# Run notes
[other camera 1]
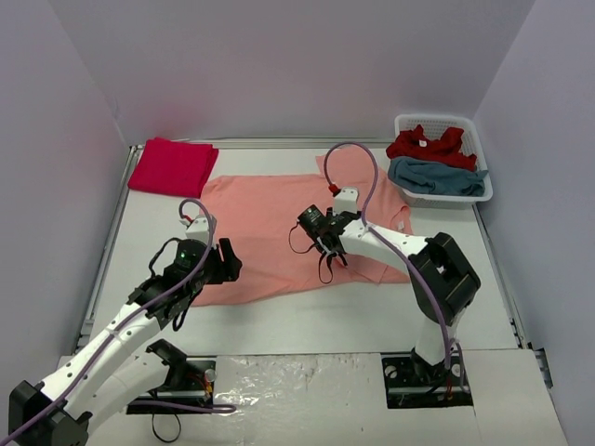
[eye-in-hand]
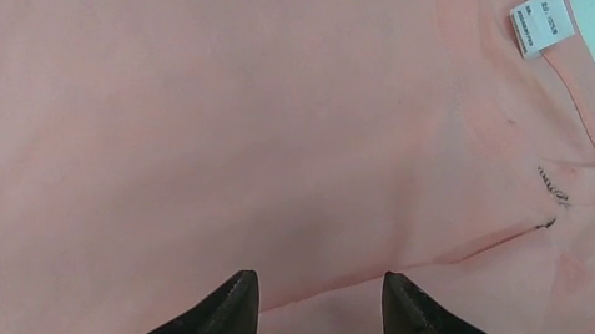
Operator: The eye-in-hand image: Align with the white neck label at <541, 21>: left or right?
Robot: right
